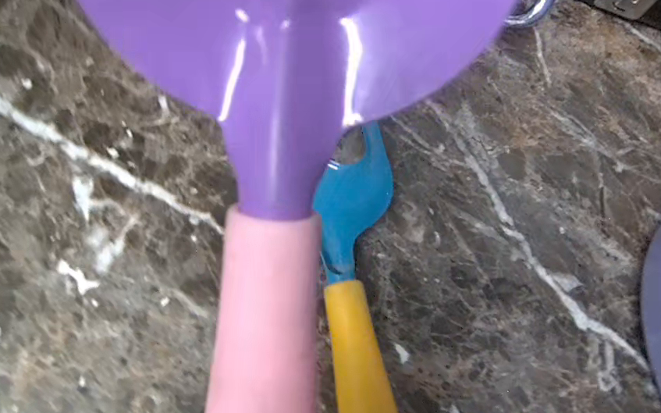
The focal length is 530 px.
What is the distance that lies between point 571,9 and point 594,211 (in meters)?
0.124

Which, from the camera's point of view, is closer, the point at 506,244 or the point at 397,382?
the point at 397,382

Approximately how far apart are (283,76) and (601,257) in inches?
9.46

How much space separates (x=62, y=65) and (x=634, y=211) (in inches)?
11.83

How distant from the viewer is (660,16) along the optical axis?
316 millimetres

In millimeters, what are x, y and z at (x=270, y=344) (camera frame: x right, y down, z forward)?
(-10, 19, 82)

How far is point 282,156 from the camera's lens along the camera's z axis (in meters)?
0.084

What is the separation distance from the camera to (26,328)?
8.20 inches

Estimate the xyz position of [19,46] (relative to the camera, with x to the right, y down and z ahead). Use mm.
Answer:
(-155, -74, 243)

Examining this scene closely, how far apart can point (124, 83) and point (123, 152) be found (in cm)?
3.5

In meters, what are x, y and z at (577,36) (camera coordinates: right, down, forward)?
(0.147, -0.097, 0.321)

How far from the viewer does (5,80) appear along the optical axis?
0.777 ft

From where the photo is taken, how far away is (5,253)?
21.5 centimetres

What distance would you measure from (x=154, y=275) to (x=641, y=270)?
23.6 cm

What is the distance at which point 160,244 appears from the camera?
0.229 meters

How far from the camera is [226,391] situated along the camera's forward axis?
8.2 cm

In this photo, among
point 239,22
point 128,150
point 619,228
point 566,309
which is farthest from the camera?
point 619,228

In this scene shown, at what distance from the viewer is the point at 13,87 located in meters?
0.237

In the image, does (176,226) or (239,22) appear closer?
(239,22)

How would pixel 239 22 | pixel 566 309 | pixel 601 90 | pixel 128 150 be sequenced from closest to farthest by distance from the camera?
pixel 239 22 < pixel 128 150 < pixel 566 309 < pixel 601 90

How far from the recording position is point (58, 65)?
24.5 cm

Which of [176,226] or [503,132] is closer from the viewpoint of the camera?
[176,226]

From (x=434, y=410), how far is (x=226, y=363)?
6.75 inches
